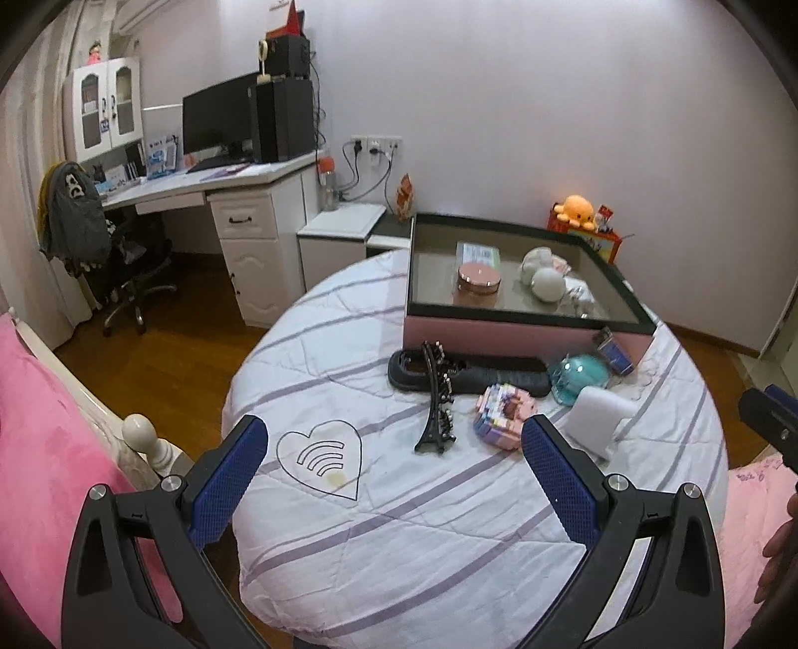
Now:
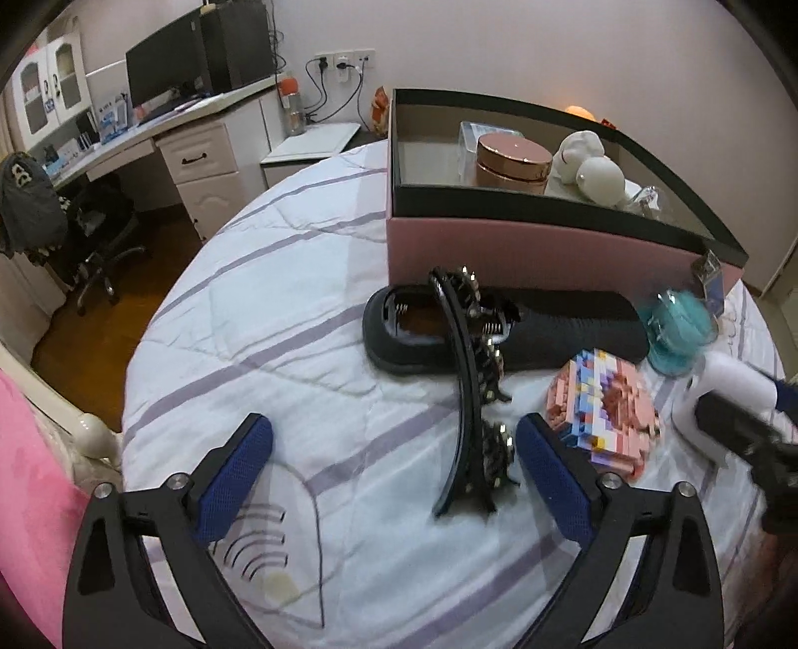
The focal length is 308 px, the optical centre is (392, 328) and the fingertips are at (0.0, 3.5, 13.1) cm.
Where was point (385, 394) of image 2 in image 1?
[396, 398]
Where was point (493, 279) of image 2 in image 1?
[457, 349]
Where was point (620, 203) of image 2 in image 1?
[560, 297]
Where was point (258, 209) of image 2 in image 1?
[324, 293]
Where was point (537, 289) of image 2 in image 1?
[483, 355]
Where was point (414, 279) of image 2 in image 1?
[415, 346]
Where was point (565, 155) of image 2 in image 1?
[524, 266]
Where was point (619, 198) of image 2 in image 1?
[560, 294]
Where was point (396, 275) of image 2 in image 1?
[406, 344]
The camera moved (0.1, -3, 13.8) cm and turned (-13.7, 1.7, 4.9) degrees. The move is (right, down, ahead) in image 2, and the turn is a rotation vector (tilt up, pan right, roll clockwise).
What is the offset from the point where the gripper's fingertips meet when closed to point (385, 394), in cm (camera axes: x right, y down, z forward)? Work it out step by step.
Same point in image 1: (396, 398)
Lens distortion: small
Without the rotation = (396, 398) rotated by (13.7, -1.7, -4.9) degrees = (390, 323)
Parallax in y = 323 - 394 = -71 px
Pixels from centre = 323 - 328 = -5 px
Depth = (focal length * move down - pixels from centre * move ahead) / parallax = (308 * (-3) - (-5) * 13.8) / (-71) = (-924 - (-69)) / (-71) = -855 / (-71) = 12.0 cm
Right of the camera = (x - centre x) * depth / focal length = (385 - 392) * 12.0 / 308 = -0.3 cm
Down from the camera = (y - centre y) * depth / focal length = (394 - 328) * 12.0 / 308 = 2.6 cm
From the fingertips = (right, down, depth) - fingertips = (-0.3, 2.6, 12.0) - (0.0, 3.5, 13.1) = (-0.3, -0.9, -1.1) cm
Between the fingers? maybe
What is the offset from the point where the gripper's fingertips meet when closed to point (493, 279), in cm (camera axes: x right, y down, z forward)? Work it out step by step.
Same point in image 1: (457, 349)
Lens distortion: too large to triangulate
Depth: about 13.9 cm
Right of the camera: about 4.8 cm
Down from the camera: about -2.3 cm
From the fingertips = (right, down, depth) - fingertips = (4.8, -2.3, 13.9) - (0.0, 3.5, 13.1) = (4.8, -5.8, 0.8) cm
Between the fingers? no
